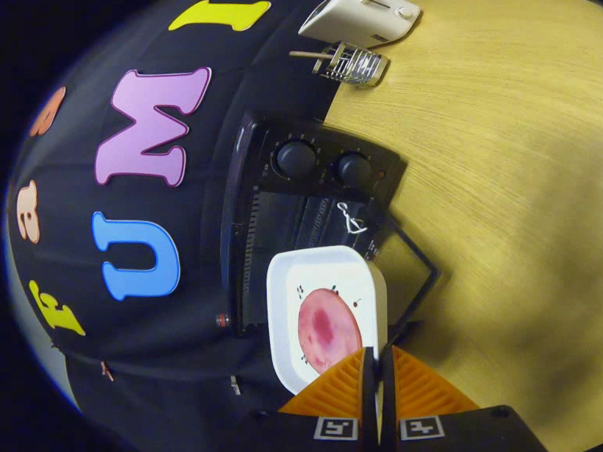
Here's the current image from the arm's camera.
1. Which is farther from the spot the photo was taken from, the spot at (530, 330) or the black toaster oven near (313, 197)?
black toaster oven near (313, 197)
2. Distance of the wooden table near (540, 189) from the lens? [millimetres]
137
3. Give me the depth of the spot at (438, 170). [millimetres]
251
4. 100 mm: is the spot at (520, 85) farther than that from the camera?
Yes.
